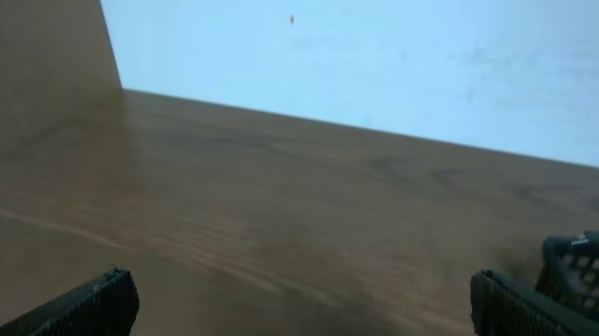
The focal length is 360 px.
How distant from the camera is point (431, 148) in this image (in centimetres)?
57.8

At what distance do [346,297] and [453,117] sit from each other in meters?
0.354

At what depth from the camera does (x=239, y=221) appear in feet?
1.410

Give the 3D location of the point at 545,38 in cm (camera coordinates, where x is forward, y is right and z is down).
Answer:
(46.8, 32.4, -17.1)

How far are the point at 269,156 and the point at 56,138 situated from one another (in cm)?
34.0

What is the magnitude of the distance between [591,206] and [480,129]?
17.6 centimetres

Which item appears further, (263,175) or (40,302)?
(263,175)

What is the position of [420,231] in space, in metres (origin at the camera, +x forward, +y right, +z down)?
(0.427, 0.143, 0.076)

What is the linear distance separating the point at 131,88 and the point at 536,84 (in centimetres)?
70.6

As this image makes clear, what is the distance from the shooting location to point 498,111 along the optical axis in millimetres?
539

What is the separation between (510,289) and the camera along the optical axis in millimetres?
78

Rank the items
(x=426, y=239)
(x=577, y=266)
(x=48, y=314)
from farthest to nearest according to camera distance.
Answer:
(x=426, y=239), (x=577, y=266), (x=48, y=314)

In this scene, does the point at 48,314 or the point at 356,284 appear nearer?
the point at 48,314

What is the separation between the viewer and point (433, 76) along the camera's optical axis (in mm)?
537

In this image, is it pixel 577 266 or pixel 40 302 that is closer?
pixel 577 266

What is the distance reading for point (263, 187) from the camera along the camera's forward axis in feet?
1.589

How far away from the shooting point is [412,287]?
0.364 metres

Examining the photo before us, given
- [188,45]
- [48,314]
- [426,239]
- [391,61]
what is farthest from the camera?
[188,45]

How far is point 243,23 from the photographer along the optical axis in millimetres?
580

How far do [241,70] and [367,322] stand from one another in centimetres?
46.0

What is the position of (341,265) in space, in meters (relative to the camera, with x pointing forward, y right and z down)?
(0.383, 0.044, 0.103)

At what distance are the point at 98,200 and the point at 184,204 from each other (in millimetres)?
107

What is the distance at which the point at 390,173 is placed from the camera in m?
0.520
